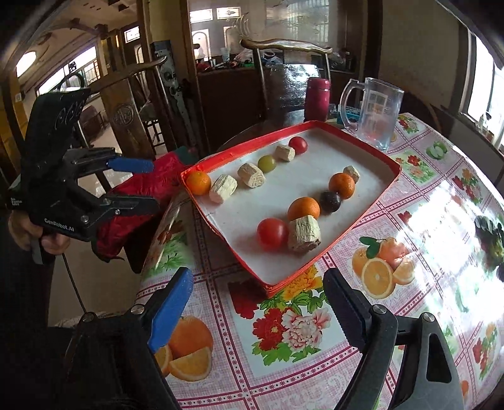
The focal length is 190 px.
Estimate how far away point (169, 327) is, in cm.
7.5
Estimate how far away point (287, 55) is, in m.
0.576
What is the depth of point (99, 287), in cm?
82.6
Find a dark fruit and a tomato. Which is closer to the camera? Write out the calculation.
Dark fruit: pixel (329, 201), depth ≈ 22.2 cm
Tomato: pixel (272, 229), depth ≈ 18.9 cm
Compare the depths: 18.9 < 22.2
Answer: tomato
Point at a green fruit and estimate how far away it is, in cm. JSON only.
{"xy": [266, 164], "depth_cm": 27.7}
